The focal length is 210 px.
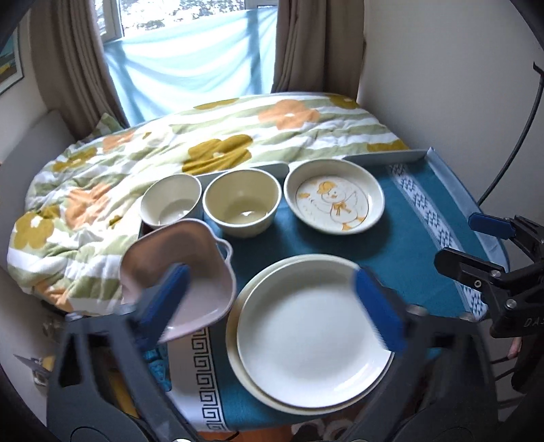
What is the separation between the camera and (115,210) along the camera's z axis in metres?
0.613

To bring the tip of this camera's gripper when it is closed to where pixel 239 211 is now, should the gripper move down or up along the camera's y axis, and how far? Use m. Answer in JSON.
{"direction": "up", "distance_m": 0.029}

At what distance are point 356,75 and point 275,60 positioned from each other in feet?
1.743

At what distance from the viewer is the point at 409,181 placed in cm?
39.8

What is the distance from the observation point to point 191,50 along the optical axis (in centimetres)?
100.3

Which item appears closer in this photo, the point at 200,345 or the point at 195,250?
the point at 200,345

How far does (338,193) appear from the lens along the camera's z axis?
368 millimetres

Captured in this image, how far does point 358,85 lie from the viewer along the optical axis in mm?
1149

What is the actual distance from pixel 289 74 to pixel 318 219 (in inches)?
45.62

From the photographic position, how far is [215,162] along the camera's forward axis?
732mm

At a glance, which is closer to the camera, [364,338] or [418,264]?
[364,338]

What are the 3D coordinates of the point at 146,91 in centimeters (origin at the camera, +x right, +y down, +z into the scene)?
(-88.4, -81.4, 110.3)

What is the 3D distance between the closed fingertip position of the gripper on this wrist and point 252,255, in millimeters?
178

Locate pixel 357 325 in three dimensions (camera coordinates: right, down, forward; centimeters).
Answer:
(10.1, 14.0, 20.7)

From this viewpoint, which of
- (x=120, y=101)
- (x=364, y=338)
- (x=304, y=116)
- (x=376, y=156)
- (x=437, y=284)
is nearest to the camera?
(x=364, y=338)

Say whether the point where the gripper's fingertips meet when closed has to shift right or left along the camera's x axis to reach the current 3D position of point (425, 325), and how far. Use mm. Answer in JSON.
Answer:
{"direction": "right", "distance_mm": 57}

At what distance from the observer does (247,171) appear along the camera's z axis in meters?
0.336

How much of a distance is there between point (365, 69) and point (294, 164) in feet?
3.075

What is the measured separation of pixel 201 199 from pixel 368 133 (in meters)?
0.826

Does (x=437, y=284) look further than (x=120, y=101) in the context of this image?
No

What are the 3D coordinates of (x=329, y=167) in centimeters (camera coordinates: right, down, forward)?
(11.1, -7.9, 39.8)

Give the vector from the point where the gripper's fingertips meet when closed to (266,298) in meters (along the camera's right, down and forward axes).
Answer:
(-0.006, 0.067, 0.093)

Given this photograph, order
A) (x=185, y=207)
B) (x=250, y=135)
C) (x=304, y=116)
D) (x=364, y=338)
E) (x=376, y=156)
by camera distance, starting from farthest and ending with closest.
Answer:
(x=304, y=116) → (x=250, y=135) → (x=376, y=156) → (x=185, y=207) → (x=364, y=338)

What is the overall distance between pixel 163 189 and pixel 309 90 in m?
1.247

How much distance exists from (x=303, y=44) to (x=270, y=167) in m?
1.089

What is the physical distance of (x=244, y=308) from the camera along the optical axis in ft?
0.686

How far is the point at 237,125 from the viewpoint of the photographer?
89.3 cm
